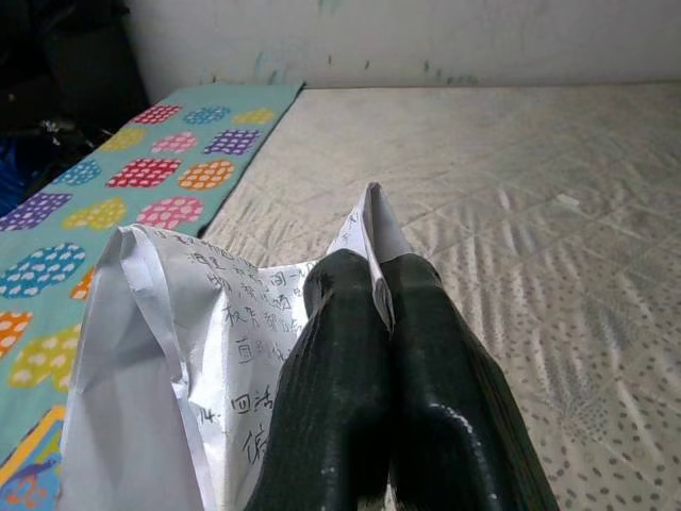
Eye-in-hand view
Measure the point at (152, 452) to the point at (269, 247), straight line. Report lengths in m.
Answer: 0.663 metres.
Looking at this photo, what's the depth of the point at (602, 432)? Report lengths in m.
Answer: 0.447 metres.
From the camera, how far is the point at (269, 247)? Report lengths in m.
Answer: 0.743 metres.
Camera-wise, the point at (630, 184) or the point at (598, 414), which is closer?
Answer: The point at (598, 414).
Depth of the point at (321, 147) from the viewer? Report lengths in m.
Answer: 1.035 metres.
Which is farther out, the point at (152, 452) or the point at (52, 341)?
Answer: The point at (52, 341).
